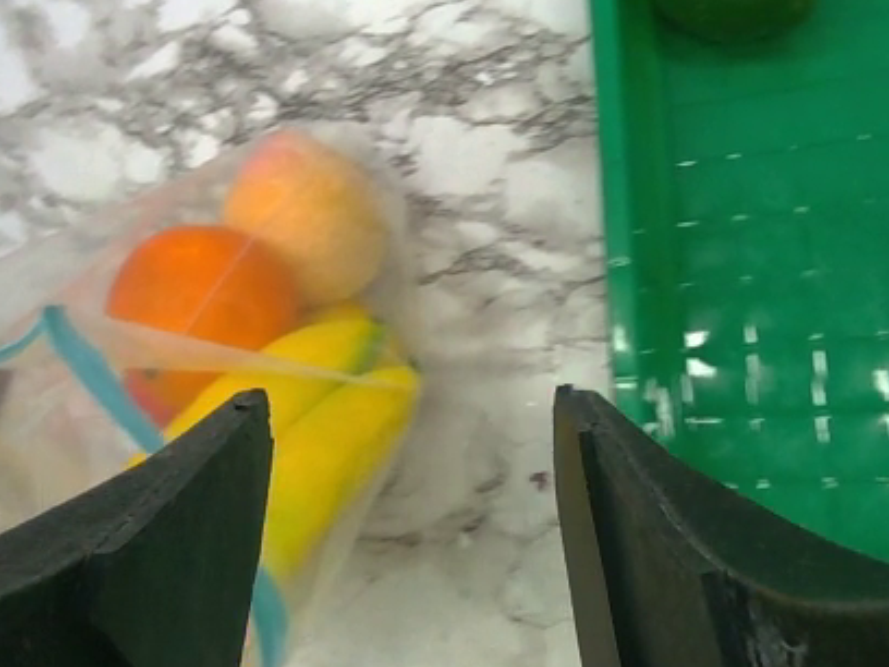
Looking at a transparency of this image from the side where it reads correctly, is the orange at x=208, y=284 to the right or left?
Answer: left
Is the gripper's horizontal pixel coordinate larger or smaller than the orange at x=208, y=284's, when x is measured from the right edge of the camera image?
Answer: smaller
